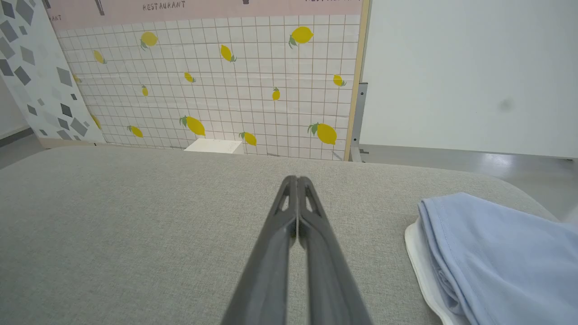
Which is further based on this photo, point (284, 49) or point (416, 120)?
point (416, 120)

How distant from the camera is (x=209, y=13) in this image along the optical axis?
77.2cm

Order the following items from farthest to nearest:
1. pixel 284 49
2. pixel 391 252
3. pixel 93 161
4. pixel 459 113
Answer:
1. pixel 459 113
2. pixel 284 49
3. pixel 93 161
4. pixel 391 252

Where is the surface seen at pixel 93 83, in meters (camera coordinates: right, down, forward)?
(-0.923, -0.369, 1.014)

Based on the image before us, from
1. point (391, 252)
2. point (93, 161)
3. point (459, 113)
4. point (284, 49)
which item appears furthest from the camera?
point (459, 113)

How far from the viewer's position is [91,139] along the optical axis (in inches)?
47.67

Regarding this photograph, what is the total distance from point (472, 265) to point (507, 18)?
1003 millimetres

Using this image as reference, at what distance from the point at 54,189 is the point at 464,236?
1.975 feet

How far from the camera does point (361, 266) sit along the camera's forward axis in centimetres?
23.5

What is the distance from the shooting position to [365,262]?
23.9 centimetres

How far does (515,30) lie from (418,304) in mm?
1066

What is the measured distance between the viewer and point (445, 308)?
19.9 centimetres

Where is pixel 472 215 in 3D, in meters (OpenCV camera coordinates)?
(0.200, 0.059, 0.239)

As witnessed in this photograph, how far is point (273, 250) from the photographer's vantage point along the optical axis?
71mm

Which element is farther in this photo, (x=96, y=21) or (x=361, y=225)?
(x=96, y=21)

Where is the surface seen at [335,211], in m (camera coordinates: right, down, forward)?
(0.063, 0.068, 0.306)

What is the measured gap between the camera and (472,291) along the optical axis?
0.18m

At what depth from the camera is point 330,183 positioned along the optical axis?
0.36 m

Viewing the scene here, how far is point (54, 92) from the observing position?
3.555 ft

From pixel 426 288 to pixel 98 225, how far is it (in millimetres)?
398

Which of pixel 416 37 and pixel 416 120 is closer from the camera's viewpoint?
pixel 416 37

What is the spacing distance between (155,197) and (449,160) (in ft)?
4.02

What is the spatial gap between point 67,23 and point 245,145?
903 mm
